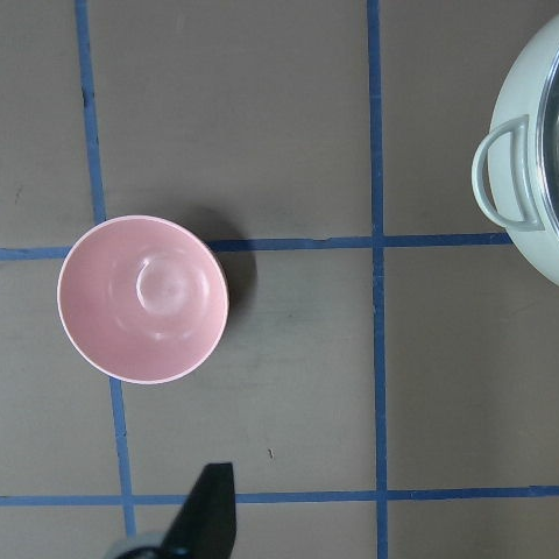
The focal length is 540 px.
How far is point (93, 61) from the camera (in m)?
0.449
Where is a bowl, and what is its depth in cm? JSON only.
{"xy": [142, 285], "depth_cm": 46.9}
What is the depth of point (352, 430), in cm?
49.6
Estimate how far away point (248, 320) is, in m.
0.481
